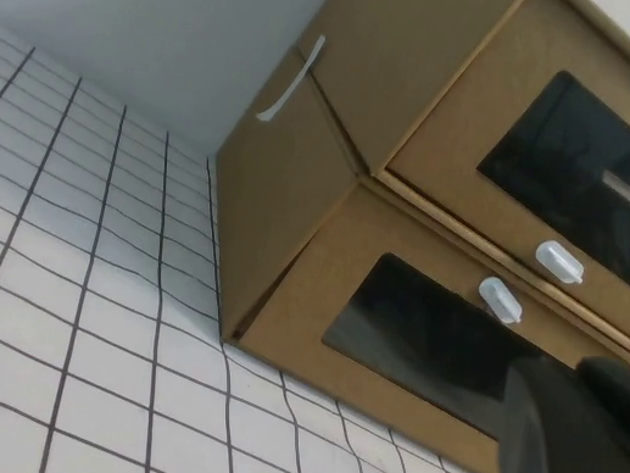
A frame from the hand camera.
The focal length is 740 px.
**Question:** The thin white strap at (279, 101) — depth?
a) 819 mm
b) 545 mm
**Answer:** b)

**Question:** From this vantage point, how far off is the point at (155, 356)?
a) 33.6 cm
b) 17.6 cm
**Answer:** a)

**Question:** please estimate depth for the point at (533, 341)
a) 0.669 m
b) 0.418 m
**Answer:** b)

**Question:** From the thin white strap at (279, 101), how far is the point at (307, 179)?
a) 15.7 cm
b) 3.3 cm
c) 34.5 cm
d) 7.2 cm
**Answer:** a)

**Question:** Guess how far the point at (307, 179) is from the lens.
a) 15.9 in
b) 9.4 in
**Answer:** a)

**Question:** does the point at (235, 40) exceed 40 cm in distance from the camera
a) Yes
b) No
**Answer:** a)

